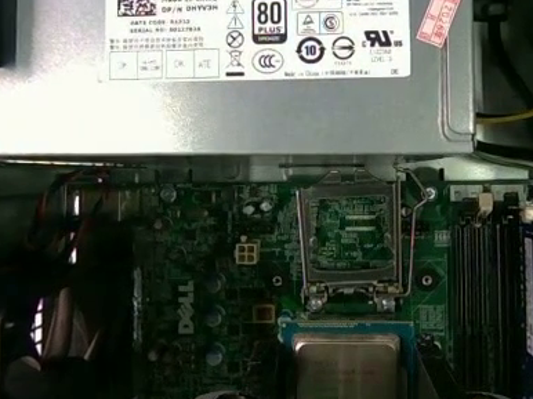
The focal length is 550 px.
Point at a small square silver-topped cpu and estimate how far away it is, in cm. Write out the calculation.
Location: (348, 372)
Edges: (296, 392), (398, 392)
Span in the image = 398 - 296 = 102 px
Real span ~ 2.8 cm
Distance = focal length * real span / span in the image = 550 * 2.8 / 102 = 15.1 cm
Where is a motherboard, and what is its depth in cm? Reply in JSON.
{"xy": [290, 293], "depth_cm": 27.3}
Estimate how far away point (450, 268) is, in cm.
27.3
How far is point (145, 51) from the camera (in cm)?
13.9
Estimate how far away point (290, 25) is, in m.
0.138
